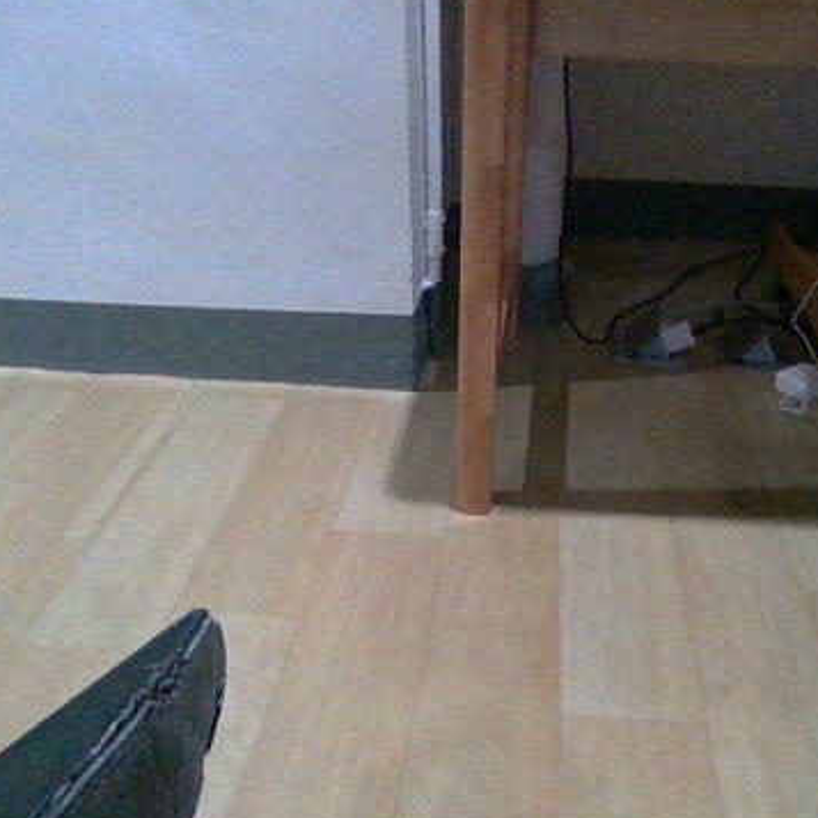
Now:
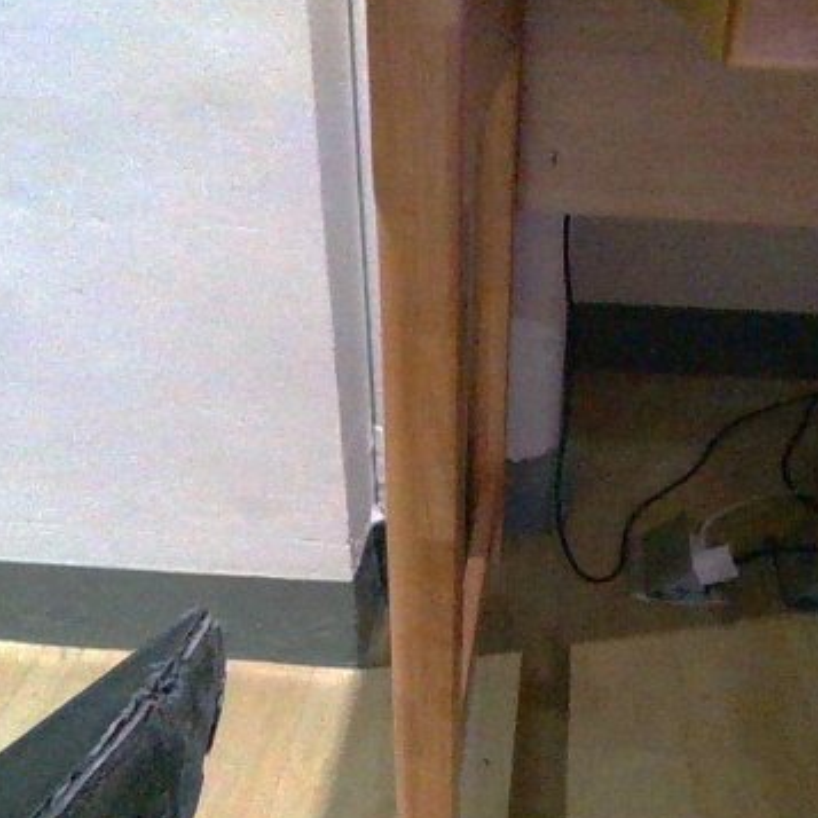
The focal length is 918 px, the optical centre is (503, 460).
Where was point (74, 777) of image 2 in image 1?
on the gripper
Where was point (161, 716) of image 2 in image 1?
on the gripper
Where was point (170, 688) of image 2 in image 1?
on the gripper
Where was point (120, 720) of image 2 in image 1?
on the gripper
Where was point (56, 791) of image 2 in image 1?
on the gripper
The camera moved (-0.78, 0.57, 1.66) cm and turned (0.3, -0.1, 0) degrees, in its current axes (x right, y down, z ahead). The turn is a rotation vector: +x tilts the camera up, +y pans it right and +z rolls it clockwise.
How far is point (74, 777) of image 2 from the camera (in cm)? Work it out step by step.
Same point in image 1: it moves with the camera, so can't triangulate
Depth by eye ≈ 7.3 cm
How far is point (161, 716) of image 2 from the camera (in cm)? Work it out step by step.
Same point in image 1: it moves with the camera, so can't triangulate
Depth by eye ≈ 8.5 cm
